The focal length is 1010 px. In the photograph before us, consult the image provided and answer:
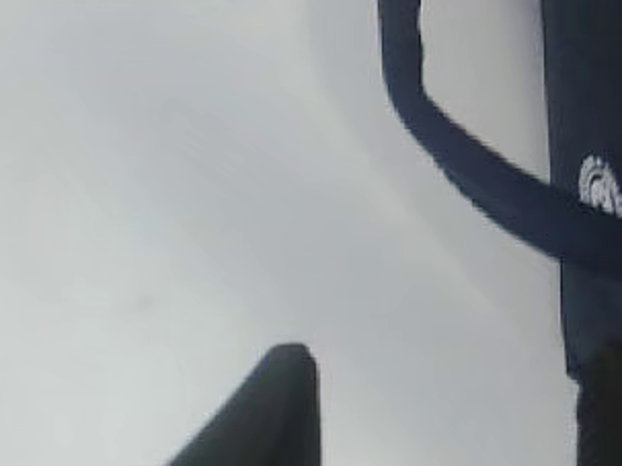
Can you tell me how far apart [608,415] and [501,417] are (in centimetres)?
29.7

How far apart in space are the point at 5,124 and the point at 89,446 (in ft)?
0.405

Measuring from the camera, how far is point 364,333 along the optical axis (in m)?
0.389

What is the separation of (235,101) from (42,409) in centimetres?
13.4

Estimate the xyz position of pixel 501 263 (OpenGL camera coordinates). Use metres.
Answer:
(0.073, -0.012, -0.384)

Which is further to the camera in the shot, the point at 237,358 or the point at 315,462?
the point at 237,358

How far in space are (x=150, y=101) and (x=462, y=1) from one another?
0.124 meters

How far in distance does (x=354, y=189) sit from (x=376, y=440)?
0.096 metres

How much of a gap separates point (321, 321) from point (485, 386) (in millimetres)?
68

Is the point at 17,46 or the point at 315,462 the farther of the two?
the point at 17,46

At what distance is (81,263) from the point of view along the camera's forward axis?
392 millimetres

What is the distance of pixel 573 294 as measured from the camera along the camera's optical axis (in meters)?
0.360

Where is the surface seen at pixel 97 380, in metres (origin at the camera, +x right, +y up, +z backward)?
(-0.078, -0.054, -0.396)

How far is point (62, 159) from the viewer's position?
1.277ft

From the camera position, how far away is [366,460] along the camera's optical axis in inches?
15.47

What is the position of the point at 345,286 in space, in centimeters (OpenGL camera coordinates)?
(1.3, -2.0, -38.8)

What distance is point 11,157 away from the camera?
39.0 cm

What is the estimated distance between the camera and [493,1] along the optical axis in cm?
37.6

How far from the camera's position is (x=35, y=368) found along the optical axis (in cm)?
39.6

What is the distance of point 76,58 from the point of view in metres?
0.386
